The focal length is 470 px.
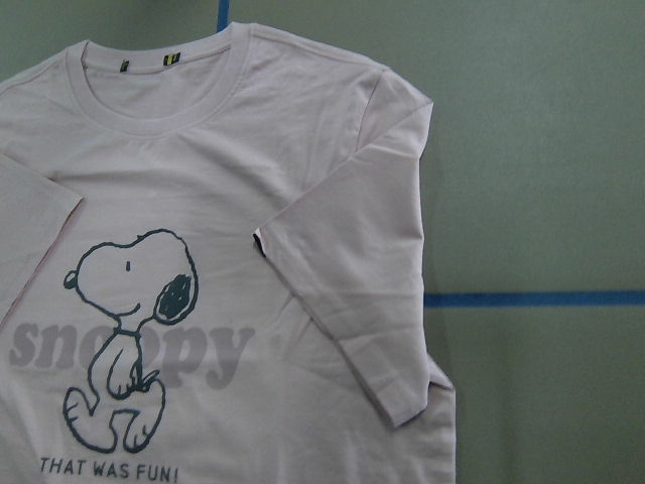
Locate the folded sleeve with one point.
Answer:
(353,262)

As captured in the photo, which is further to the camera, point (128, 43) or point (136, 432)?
point (128, 43)

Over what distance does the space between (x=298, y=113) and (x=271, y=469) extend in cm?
27.2

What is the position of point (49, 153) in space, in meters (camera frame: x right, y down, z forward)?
(-0.253, -0.080, 0.429)

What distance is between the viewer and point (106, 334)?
1.211 feet

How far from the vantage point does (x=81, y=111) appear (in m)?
0.43

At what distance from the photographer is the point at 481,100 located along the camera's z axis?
360mm

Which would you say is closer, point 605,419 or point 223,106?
point 605,419

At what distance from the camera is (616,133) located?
1.088 feet

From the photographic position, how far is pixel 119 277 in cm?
38.0

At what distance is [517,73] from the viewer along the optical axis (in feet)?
1.18

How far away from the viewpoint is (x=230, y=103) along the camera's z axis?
1.328 feet

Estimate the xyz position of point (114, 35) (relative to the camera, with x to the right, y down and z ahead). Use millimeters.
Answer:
(-204, -200, 454)

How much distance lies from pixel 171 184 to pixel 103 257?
3.27 inches

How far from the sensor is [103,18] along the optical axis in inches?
18.20

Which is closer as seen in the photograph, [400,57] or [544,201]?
[544,201]

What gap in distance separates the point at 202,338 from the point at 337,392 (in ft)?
0.36

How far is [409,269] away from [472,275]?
0.04 meters
